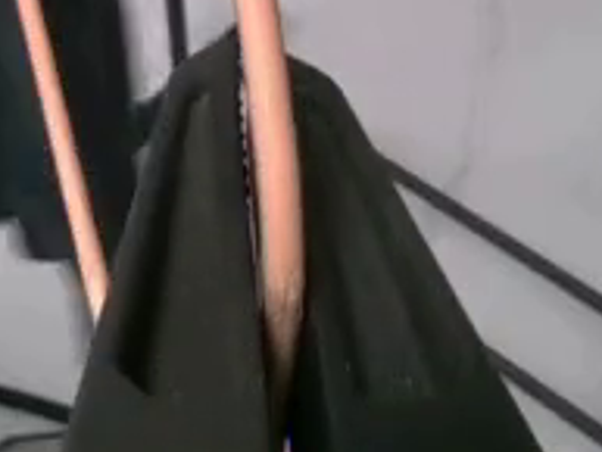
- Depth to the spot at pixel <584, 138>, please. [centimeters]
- 141.7cm
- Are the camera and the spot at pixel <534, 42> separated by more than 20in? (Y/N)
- Y
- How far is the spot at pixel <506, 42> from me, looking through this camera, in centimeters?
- 149.4cm
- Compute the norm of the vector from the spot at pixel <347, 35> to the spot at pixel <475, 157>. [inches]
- 10.5in
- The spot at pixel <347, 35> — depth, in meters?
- 1.492m
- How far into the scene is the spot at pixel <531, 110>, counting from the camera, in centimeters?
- 143.6cm
